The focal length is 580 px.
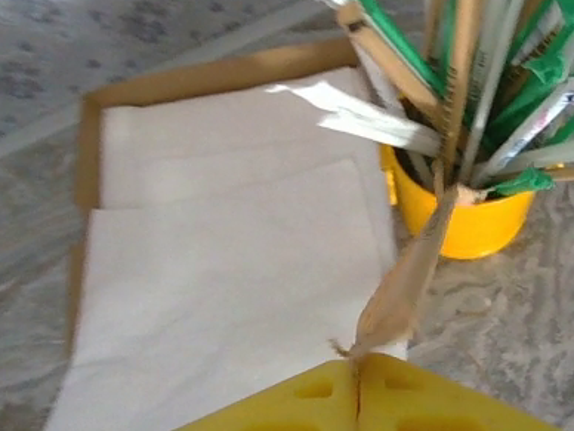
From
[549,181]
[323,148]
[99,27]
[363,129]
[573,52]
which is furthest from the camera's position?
[99,27]

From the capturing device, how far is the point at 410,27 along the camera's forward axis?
0.465 metres

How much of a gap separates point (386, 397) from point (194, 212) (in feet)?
1.177

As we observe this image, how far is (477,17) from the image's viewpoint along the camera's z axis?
0.243 meters

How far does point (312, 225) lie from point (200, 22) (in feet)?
0.762

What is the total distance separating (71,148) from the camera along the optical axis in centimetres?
50.3

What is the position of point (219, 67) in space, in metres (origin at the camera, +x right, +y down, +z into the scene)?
(-0.050, -0.111, 0.432)

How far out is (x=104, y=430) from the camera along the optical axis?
328 millimetres

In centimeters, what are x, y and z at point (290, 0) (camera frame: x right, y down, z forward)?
(0.3, -19.8, 52.3)

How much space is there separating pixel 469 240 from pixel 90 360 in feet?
0.801

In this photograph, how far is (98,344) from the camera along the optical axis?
0.381 metres

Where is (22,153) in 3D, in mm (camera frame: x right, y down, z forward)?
(-222, -54, 511)

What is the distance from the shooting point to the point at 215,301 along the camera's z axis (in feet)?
1.286

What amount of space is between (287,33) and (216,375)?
0.304 m

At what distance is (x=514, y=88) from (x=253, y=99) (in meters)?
0.227

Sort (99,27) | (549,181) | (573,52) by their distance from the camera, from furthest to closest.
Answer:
(99,27), (549,181), (573,52)

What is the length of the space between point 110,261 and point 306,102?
7.09 inches

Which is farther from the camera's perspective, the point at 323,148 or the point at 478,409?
the point at 323,148

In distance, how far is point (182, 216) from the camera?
1.400 ft

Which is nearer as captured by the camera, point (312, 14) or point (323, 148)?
point (323, 148)

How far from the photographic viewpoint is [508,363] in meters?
0.371

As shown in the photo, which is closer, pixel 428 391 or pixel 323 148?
pixel 428 391

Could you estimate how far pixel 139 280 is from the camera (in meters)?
0.409
